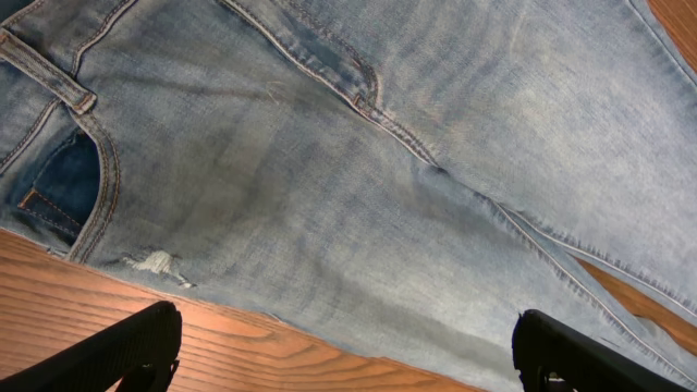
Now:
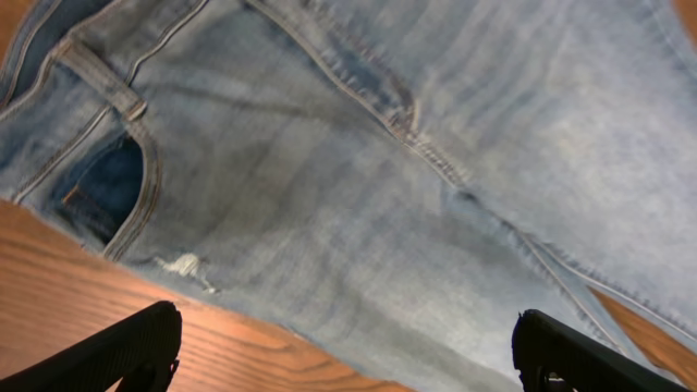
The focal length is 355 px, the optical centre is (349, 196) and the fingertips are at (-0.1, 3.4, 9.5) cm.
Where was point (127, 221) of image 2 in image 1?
[89, 222]
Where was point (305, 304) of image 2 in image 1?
[284, 290]
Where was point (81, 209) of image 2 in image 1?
[41, 212]
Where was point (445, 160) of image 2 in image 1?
[413, 135]
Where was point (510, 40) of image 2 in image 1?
[469, 9]
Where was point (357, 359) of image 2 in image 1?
[343, 339]
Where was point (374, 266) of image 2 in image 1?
[351, 245]
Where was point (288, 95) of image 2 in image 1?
[246, 77]
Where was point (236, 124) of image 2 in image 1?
[194, 111]
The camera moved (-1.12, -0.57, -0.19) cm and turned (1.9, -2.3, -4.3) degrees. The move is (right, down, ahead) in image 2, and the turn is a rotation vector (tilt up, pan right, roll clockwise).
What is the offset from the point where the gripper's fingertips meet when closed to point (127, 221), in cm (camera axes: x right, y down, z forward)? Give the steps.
Match in image 1: (89, 222)
Lens distortion: small
With the camera's turn undone = (89, 222) rotated by (-1.9, 2.3, 4.3) degrees = (108, 214)
Shift in x = 108 - 127 = -19 px
Pixels from centre = 108 - 349 = -241 px
Depth = (focal length * move right - pixels from centre * move ahead) / shift = (355 * (-1.12) - (-241) * (-0.19)) / (-19) = (-397.6 - 45.79) / (-19) = -443.39 / (-19) = 23.3 cm
Right of the camera ≈ -14.7 cm
Down from the camera ≈ 1.7 cm
From the fingertips = (right, down, depth) - fingertips = (-14.7, 1.7, 23.3) - (-0.1, 3.4, 9.5) = (-14.6, -1.7, 13.8) cm
Between the fingers? no
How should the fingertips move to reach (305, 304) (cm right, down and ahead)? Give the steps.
Match in image 1: (284, 290)
Lens distortion: small
With the camera's turn undone = (284, 290) rotated by (-1.9, 2.3, 4.3) degrees = (291, 297)
Shift in x = 291 - 305 = -14 px
Pixels from centre = 291 - 349 = -58 px
Depth = (focal length * move right - pixels from centre * move ahead) / shift = (355 * (-1.12) - (-58) * (-0.19)) / (-14) = (-397.6 - 11.02) / (-14) = -408.62 / (-14) = 29.2 cm
Right of the camera = (x - centre x) * depth / focal length = (305 - 349) * 29.2 / 355 = -3.6 cm
Down from the camera = (y - centre y) * depth / focal length = (304 - 196) * 29.2 / 355 = 8.9 cm
From the fingertips = (right, down, depth) - fingertips = (-3.6, 8.9, 29.2) - (-0.1, 3.4, 9.5) = (-3.5, 5.5, 19.7) cm
Between the fingers? no
